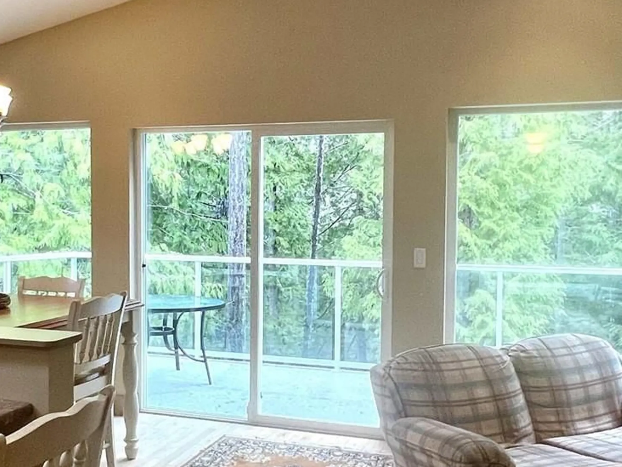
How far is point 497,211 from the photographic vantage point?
4.28 m

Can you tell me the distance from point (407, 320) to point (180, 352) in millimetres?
1606

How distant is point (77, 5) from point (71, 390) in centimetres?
347

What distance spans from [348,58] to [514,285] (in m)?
1.66

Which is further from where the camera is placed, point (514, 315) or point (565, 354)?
point (514, 315)

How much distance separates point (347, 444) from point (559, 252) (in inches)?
65.3

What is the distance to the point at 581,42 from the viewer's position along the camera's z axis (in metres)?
4.01

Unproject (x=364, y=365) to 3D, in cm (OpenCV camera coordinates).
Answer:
(32, 82, 449)

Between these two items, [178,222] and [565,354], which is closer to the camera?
[565,354]

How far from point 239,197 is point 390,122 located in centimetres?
107

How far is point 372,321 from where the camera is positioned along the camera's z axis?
4446 mm

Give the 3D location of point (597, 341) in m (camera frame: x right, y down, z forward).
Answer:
(1.40, 0.53, 3.66)

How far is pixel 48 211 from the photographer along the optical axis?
16.2ft

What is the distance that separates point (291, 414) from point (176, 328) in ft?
3.21

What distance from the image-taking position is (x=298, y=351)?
180 inches

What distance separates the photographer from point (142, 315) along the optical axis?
4832mm

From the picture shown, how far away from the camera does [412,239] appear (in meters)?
4.29

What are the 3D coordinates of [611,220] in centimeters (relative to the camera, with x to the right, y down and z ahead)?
(164, -7, 412)

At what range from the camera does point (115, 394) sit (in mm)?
4266

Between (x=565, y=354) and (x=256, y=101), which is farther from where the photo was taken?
(x=256, y=101)

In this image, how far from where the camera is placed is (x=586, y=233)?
4159mm
